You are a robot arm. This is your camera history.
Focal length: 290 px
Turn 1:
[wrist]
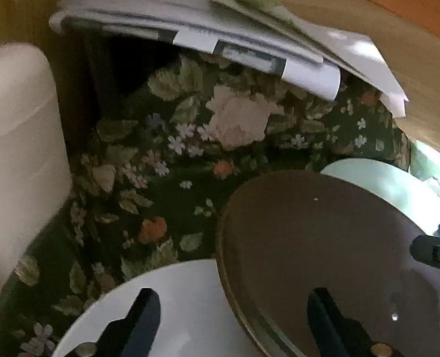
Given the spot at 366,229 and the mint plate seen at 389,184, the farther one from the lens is the mint plate seen at 389,184.
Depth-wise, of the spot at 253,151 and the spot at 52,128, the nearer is the spot at 52,128.
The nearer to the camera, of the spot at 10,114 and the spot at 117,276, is the spot at 10,114.
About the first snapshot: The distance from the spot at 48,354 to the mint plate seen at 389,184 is 34.6 centimeters.
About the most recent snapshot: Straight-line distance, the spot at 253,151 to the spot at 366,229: 11.9 centimeters.
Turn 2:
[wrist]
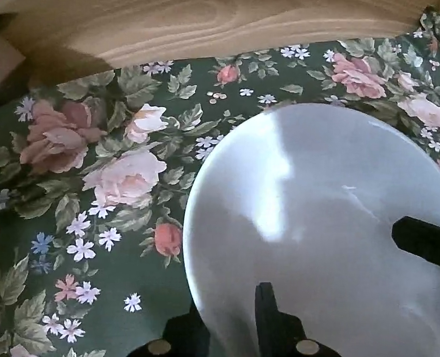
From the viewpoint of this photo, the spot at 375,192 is 15.1 centimeters away.
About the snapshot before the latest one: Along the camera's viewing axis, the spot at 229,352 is 13.5 centimeters out.
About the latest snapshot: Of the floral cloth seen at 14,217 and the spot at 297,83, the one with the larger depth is the spot at 297,83.
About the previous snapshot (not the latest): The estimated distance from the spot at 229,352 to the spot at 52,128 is 14.4 centimeters.
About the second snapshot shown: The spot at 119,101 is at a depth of 19.6 centimeters.
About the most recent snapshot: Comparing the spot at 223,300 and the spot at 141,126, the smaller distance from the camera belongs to the spot at 223,300.
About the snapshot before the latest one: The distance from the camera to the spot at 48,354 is 10.7 centimeters.
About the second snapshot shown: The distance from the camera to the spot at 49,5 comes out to 15.4 centimeters.
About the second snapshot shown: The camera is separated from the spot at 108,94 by 18.8 centimeters.
